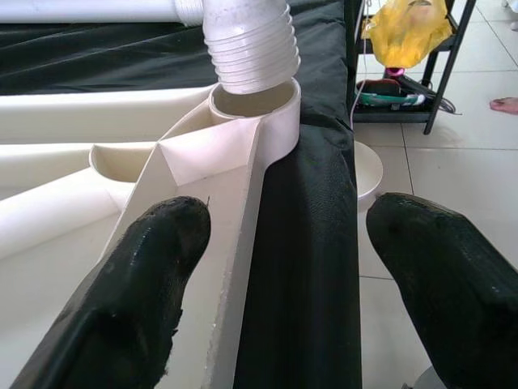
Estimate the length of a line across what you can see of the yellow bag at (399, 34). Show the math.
True size ≈ 22.7 cm
Edges: (363, 34), (450, 34)
Size in pixels = 450 - 363 = 87 px
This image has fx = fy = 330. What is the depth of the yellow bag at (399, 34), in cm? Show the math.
Depth = focal length * true size / size in pixels = 330 * 22.7 / 87 = 86.1 cm
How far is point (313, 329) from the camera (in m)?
0.149
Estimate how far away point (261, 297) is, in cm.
16.2
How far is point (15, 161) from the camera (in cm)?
21.4
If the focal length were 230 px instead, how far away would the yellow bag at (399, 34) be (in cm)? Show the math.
Depth = focal length * true size / size in pixels = 230 * 22.7 / 87 = 60.0 cm
